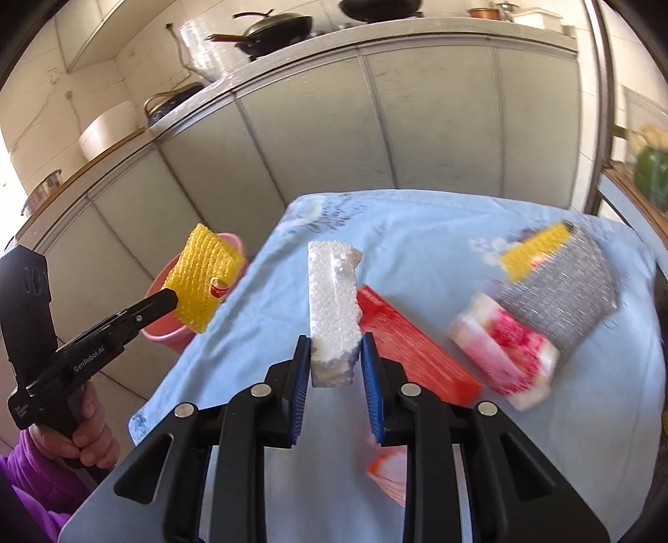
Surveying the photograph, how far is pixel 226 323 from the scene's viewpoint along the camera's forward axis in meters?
0.28

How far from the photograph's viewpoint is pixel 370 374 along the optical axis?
0.09m

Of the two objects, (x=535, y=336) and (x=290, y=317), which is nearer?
(x=535, y=336)

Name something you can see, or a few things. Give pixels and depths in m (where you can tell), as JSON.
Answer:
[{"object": "white styrofoam block", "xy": [334, 305], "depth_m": 0.135}, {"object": "pink-white wrapper", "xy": [506, 351]}, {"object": "red box", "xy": [409, 338], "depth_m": 0.182}]

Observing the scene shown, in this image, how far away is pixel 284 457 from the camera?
0.534 ft

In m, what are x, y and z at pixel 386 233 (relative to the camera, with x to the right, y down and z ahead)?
(0.063, -0.050, 0.303)

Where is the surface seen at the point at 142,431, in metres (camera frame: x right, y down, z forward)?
(-0.221, 0.179, 0.191)

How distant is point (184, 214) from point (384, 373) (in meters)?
1.02

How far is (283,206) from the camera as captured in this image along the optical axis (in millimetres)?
910

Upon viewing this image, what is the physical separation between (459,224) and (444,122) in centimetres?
56.1

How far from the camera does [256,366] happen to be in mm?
231

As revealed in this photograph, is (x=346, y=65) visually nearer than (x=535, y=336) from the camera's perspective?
No

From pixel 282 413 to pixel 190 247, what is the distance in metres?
0.17

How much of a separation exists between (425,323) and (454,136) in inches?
27.62

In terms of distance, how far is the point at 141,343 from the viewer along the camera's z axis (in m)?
0.61

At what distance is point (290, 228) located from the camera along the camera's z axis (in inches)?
13.85

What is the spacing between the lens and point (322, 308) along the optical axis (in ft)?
0.44
